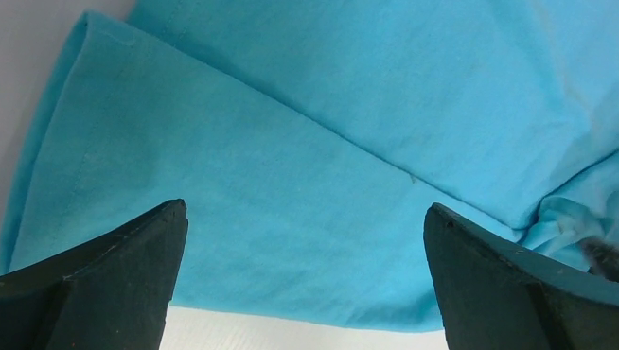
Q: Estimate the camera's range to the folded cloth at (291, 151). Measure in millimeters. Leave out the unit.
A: 194
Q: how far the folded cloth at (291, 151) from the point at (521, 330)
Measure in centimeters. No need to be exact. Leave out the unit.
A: 13
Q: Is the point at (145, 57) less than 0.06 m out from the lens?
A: No
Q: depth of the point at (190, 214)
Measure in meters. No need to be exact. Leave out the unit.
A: 0.18
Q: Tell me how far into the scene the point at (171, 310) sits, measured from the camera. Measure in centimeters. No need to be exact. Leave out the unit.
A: 20
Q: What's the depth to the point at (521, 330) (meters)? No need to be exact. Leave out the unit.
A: 0.08
